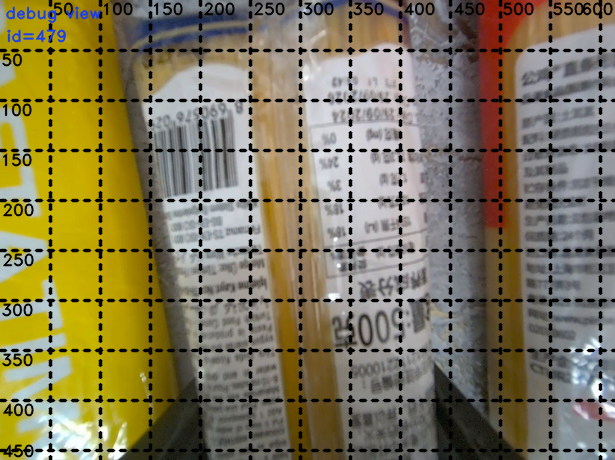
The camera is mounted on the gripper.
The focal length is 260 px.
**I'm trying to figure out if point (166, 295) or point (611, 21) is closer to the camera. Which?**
Checking point (166, 295) against point (611, 21), the one with less depth is point (611, 21).

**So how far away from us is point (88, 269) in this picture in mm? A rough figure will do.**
In this image, the depth of point (88, 269) is roughly 81mm.

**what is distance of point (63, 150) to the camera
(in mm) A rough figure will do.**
In camera coordinates, point (63, 150) has a depth of 79mm.

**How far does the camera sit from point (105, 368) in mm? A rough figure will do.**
In camera coordinates, point (105, 368) has a depth of 82mm.

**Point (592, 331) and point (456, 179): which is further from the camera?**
Of point (592, 331) and point (456, 179), the one with the larger depth is point (456, 179).

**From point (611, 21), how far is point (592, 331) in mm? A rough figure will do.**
Point (611, 21) and point (592, 331) are 76mm apart.

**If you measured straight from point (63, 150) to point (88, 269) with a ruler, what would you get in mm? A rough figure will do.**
The 3D distance between point (63, 150) and point (88, 269) comes to 34mm.

